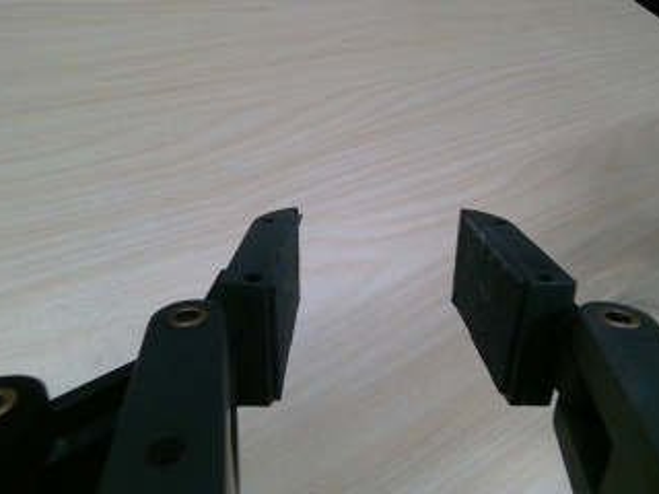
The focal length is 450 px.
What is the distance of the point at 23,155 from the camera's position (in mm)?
236

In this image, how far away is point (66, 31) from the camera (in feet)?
0.98

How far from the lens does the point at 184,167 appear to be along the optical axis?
9.80 inches

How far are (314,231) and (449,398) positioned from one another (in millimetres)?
106

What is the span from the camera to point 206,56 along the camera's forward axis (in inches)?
12.21

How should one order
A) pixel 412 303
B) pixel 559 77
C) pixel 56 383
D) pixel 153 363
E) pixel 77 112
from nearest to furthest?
pixel 153 363 < pixel 56 383 < pixel 412 303 < pixel 77 112 < pixel 559 77

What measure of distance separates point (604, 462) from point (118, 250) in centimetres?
20.6

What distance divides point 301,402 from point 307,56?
25.1 centimetres

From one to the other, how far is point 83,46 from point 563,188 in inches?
12.93

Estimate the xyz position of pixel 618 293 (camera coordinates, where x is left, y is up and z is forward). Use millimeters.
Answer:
(-166, -27, 248)

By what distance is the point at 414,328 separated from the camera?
0.21 meters

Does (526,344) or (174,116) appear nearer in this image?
(526,344)

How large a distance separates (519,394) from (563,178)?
259 millimetres

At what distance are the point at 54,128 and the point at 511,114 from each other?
0.992 feet

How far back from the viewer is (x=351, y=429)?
7.17 inches

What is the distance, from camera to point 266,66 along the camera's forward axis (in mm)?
315

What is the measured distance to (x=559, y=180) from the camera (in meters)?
0.30

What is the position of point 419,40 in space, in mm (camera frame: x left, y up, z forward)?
(-76, 174, 372)

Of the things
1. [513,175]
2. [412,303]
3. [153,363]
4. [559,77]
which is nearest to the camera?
[153,363]

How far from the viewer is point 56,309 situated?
192 millimetres

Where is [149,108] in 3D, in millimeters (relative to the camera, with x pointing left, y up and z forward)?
(107, 83, 271)

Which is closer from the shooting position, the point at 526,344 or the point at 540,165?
the point at 526,344

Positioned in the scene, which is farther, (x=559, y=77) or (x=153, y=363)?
(x=559, y=77)
